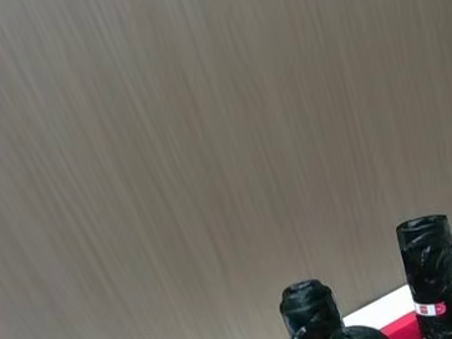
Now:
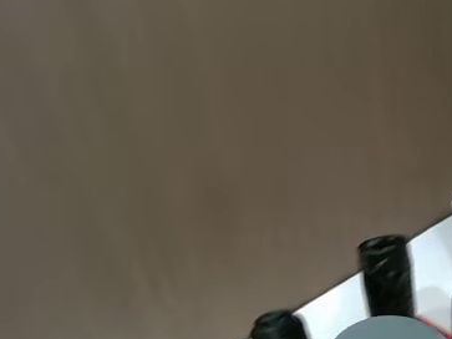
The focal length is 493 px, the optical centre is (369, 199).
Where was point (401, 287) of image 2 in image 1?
[441, 265]
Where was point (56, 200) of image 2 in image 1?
[136, 189]
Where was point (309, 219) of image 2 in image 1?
[374, 213]
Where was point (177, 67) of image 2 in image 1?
[236, 68]
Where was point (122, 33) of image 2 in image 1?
[186, 40]
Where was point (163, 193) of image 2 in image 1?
[229, 184]
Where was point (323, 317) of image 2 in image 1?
[390, 310]
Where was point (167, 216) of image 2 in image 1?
[233, 205]
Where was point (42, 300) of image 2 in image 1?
[128, 278]
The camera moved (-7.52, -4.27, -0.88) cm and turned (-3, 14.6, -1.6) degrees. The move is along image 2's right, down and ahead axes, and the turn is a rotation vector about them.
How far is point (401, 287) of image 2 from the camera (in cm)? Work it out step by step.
Match in image 1: (441, 265)
Lens distortion: small
Corrected for the turn = (441, 265) rotated by (3, -14.6, 1.6) degrees = (313, 239)
Shift in x = 313 - 401 = -88 px
Pixels from centre = 313 - 369 = -56 px
Depth = (focal length · move right - pixels from centre · move ahead) / shift = (493 · (-7.52) - (-56) · (-0.88)) / (-88) = (-3707.36 - 49.28) / (-88) = -3756.64 / (-88) = 42.7 cm
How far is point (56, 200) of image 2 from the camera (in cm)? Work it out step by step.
Match in image 1: (136, 189)
Lens distortion: small
Corrected for the turn = (136, 189) rotated by (3, -14.6, 1.6) degrees = (-43, 149)
Shift in x = -43 - 56 = -99 px
Pixels from centre = -43 - 369 = -412 px
Depth = (focal length · move right - pixels from centre · move ahead) / shift = (493 · (-7.52) - (-412) · (-0.88)) / (-99) = (-3707.36 - 362.56) / (-99) = -4069.92 / (-99) = 41.1 cm
